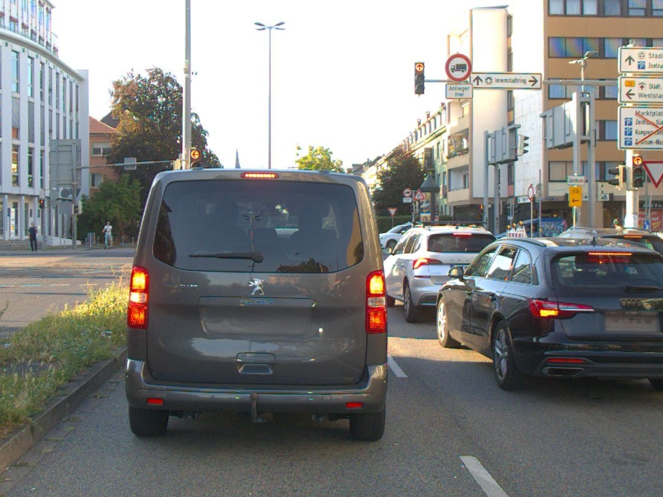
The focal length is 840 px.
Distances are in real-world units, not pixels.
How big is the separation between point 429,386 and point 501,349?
80cm

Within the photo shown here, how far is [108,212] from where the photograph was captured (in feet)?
252

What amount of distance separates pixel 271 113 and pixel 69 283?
1406 inches

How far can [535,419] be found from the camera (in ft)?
23.0

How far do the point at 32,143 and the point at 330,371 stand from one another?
68.5m

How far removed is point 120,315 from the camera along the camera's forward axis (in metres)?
10.4

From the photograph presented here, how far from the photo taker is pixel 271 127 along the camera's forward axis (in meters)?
55.8

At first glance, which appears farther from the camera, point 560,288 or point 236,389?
point 560,288

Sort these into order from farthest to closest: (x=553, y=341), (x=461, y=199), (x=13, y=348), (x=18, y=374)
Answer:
(x=461, y=199) > (x=13, y=348) > (x=553, y=341) > (x=18, y=374)

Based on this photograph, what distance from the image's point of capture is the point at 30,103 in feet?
224

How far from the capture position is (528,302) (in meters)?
7.62

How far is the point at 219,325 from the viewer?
18.1 feet

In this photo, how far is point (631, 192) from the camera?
61.1 metres

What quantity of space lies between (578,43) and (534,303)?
5710cm

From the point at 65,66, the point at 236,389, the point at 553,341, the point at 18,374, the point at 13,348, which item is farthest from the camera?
the point at 65,66

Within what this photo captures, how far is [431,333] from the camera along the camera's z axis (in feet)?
41.2

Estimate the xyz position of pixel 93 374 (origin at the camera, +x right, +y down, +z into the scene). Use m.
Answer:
(-2.26, 1.14, 7.89)

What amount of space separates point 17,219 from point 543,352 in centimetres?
6805

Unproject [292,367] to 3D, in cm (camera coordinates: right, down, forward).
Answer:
(-26, 75, 555)

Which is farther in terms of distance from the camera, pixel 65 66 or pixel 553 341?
pixel 65 66

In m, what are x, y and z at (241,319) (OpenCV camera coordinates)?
(-0.60, 0.44, 5.51)

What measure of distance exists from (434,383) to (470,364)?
4.76 ft
